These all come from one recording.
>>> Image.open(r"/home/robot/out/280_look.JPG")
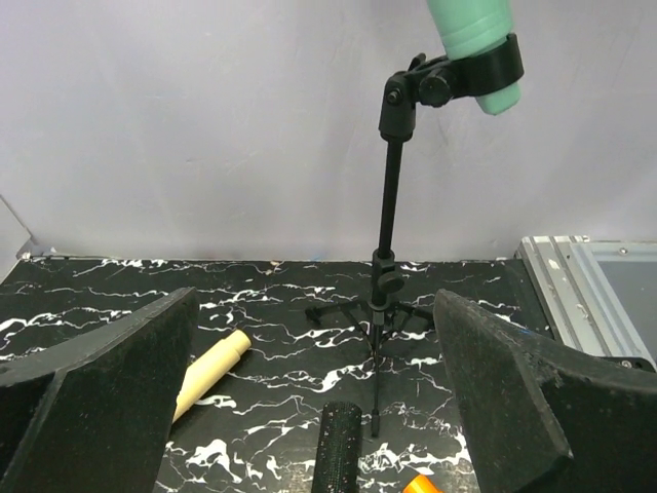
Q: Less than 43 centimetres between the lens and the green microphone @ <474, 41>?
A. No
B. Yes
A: B. Yes
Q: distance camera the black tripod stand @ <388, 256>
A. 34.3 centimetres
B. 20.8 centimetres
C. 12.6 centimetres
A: A. 34.3 centimetres
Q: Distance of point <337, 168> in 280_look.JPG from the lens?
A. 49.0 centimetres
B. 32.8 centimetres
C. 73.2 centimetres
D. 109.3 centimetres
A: A. 49.0 centimetres
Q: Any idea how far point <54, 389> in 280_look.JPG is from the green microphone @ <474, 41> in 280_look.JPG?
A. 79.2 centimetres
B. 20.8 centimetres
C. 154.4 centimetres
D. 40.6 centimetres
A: B. 20.8 centimetres
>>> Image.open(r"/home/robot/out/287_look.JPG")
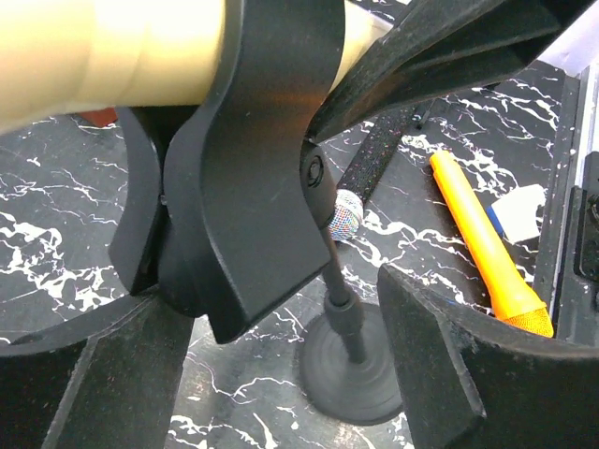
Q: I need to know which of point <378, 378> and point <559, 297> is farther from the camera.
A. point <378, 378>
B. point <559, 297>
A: B. point <559, 297>
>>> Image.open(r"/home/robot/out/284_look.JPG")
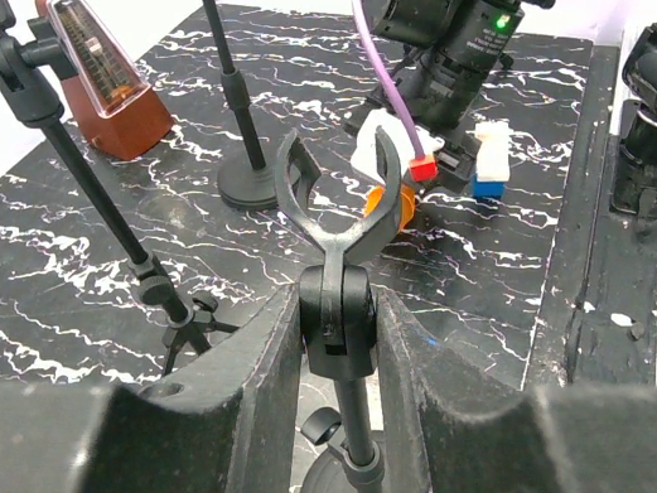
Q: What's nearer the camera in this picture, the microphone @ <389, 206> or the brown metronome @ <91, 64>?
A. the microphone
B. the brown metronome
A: A. the microphone
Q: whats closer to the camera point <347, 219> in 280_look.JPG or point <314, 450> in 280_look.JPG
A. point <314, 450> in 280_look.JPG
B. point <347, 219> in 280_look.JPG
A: A. point <314, 450> in 280_look.JPG
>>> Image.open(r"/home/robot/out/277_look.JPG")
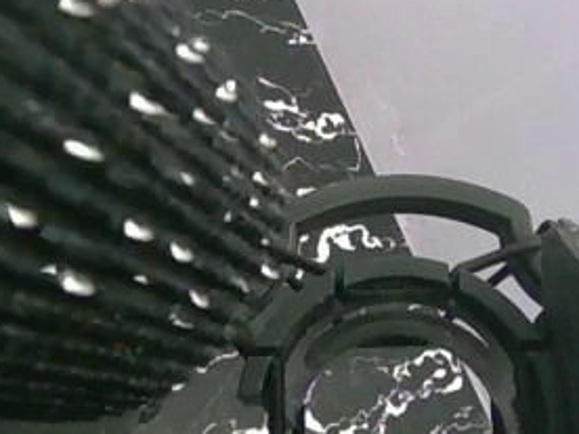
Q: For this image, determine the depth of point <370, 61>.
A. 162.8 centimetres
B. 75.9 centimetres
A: B. 75.9 centimetres
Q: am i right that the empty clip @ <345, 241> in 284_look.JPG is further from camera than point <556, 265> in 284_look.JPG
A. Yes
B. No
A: B. No
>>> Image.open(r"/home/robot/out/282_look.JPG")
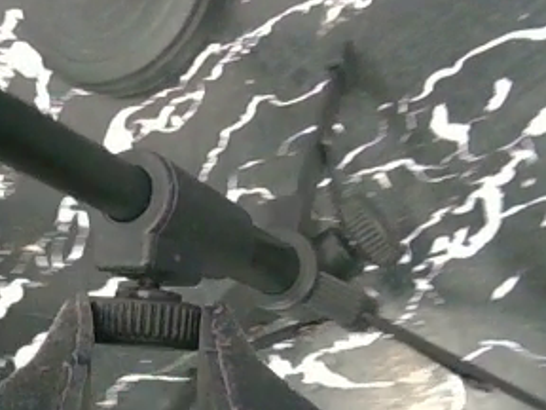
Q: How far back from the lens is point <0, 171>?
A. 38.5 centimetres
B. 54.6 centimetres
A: A. 38.5 centimetres
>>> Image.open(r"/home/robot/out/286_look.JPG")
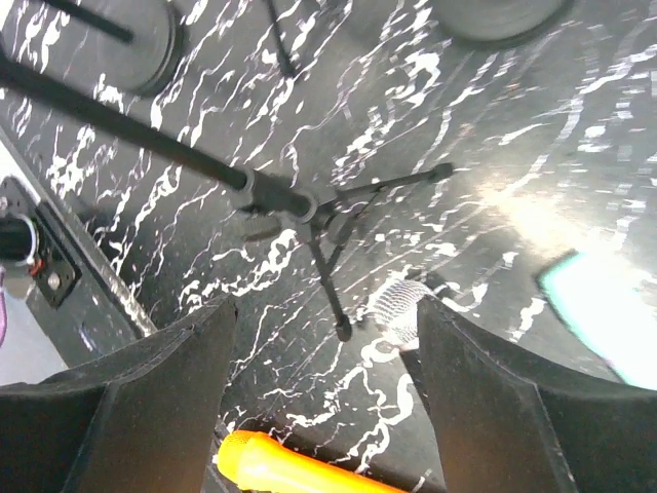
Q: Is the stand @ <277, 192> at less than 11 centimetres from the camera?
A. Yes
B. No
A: B. No
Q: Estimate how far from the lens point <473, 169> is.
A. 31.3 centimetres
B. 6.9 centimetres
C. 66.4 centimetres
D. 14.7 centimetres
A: A. 31.3 centimetres
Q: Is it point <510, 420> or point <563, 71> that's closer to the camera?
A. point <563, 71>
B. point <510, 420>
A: B. point <510, 420>
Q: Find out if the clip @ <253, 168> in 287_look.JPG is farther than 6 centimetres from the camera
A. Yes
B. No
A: A. Yes
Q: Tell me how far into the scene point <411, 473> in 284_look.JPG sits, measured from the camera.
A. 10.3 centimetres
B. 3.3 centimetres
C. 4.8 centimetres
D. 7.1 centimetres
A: D. 7.1 centimetres
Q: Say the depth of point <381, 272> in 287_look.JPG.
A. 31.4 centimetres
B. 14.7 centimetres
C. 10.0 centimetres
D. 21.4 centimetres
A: B. 14.7 centimetres
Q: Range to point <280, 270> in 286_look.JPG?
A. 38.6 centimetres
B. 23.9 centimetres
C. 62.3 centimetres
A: A. 38.6 centimetres
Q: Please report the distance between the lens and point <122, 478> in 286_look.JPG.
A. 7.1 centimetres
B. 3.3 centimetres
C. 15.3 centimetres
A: A. 7.1 centimetres
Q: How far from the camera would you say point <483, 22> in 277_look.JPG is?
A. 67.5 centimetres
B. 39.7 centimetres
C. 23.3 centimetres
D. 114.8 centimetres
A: A. 67.5 centimetres
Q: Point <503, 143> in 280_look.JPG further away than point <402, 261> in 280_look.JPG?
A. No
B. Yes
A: A. No
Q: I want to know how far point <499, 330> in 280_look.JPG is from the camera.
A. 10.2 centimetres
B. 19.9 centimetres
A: A. 10.2 centimetres
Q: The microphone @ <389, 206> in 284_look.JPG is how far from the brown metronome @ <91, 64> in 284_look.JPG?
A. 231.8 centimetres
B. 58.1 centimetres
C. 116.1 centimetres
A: B. 58.1 centimetres
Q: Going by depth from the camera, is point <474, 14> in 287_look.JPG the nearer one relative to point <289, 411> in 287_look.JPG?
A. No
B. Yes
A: B. Yes
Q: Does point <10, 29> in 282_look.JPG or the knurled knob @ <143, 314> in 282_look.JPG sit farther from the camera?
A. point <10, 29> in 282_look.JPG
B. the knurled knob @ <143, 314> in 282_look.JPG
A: A. point <10, 29> in 282_look.JPG
